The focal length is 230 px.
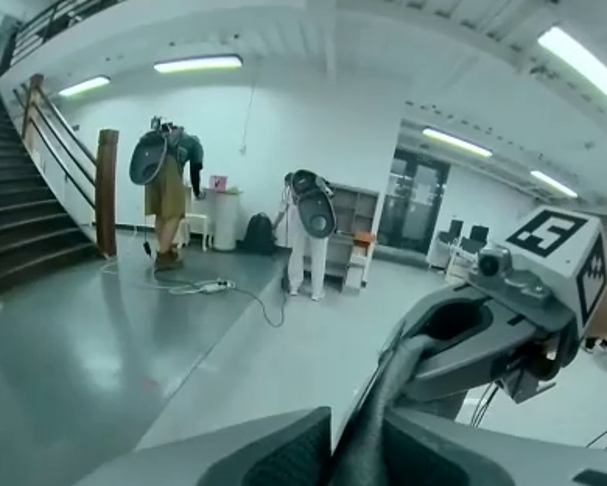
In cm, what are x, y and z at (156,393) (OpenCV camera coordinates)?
(-60.0, 54.3, 73.9)

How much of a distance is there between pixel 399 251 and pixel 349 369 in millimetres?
4639

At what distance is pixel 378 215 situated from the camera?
2930 mm

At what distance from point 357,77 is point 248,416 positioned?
3682mm

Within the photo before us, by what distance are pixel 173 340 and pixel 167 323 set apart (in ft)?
0.633

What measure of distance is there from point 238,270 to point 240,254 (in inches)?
22.96

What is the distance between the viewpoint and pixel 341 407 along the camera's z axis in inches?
43.27

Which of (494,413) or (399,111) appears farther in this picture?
(399,111)

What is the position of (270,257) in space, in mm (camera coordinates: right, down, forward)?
(-413, 176, 2924)

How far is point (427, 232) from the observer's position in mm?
5411

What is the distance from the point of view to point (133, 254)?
2416 millimetres

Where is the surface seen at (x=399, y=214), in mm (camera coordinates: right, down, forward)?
(2290, -763, 5477)

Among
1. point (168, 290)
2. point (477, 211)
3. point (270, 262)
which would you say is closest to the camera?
point (168, 290)

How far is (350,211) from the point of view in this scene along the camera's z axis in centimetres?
295.4

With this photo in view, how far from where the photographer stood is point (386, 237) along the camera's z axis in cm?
560.5

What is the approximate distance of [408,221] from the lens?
5463 millimetres

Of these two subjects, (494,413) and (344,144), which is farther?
(344,144)

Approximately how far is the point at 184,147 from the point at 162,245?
0.903 metres

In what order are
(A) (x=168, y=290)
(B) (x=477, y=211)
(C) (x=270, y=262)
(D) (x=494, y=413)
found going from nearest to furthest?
(D) (x=494, y=413), (A) (x=168, y=290), (C) (x=270, y=262), (B) (x=477, y=211)

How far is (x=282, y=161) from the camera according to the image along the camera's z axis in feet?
10.229

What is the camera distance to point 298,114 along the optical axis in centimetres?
301.0

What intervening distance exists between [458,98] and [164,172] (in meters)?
3.584

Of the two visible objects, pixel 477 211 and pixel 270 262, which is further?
pixel 477 211
